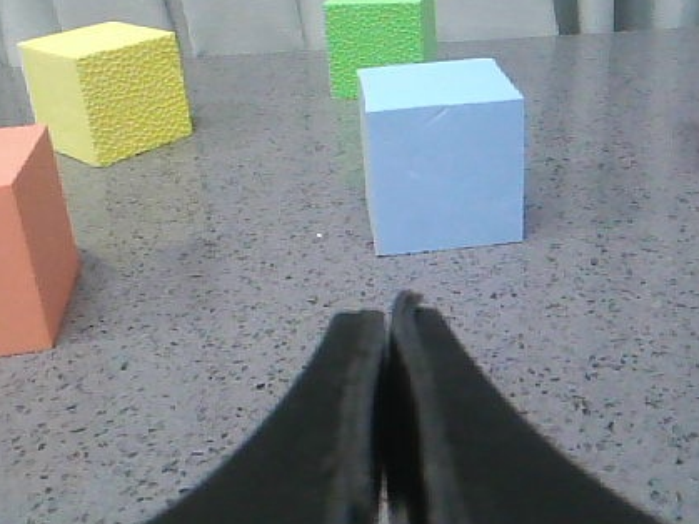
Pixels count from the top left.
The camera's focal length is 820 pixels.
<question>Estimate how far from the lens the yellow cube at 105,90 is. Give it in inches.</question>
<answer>16.7 inches</answer>
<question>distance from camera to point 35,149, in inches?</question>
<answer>11.5 inches</answer>
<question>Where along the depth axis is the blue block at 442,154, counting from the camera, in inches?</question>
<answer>12.1 inches</answer>
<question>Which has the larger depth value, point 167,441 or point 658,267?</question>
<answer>Point 658,267</answer>
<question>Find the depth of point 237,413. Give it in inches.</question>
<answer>9.9 inches</answer>
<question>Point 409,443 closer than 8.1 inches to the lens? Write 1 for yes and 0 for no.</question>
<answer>1</answer>
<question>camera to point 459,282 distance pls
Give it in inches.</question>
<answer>11.9 inches</answer>
